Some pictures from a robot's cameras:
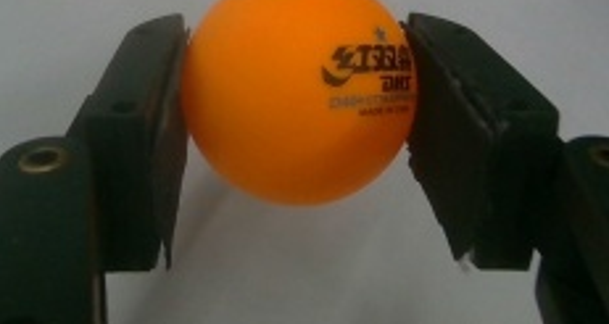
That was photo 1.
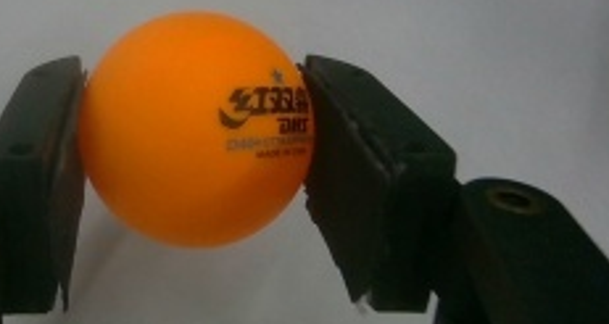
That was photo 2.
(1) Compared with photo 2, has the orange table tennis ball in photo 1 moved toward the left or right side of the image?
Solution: right
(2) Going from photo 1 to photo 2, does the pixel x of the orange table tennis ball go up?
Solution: no
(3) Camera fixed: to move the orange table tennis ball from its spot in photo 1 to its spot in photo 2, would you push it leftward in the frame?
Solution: yes
